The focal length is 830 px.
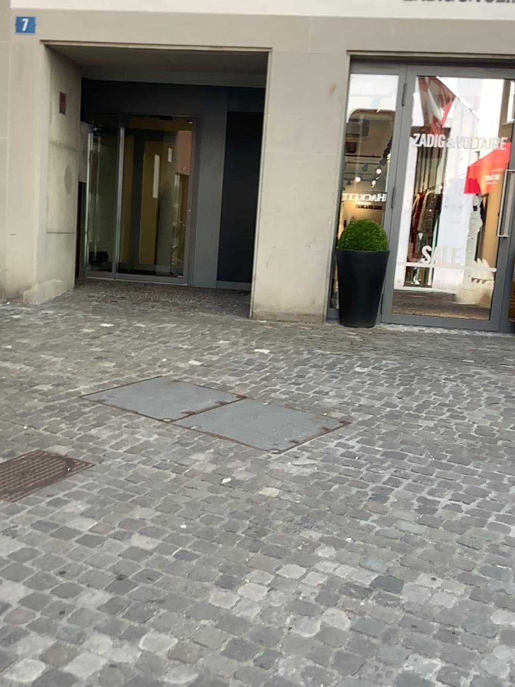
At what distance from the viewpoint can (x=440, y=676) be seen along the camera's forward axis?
7.31 ft

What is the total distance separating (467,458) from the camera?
400 centimetres

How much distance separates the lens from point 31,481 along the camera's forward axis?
3420mm

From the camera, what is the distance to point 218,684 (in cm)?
214

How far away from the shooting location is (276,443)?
161 inches

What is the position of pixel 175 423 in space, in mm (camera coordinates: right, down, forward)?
(-429, 421, 4316)

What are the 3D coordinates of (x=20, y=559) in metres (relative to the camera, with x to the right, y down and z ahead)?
(-0.80, 0.73, 2.74)

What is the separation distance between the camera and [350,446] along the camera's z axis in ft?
13.4

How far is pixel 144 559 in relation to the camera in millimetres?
2790

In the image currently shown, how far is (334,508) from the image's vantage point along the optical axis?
10.9ft

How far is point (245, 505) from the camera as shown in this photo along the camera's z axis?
330 centimetres
